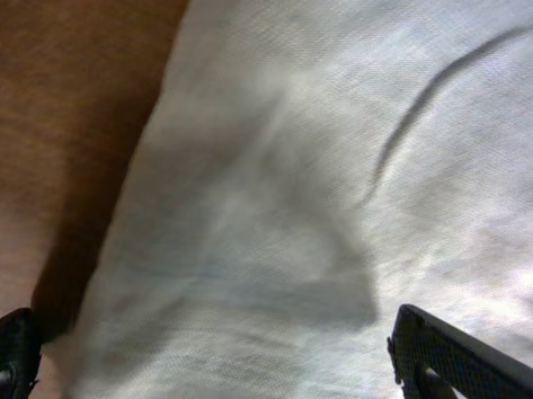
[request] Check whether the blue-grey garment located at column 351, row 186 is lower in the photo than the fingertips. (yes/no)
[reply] no
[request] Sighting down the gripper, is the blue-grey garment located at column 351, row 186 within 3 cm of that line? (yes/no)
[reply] no
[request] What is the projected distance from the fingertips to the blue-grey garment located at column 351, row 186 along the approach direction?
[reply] 0.9 in
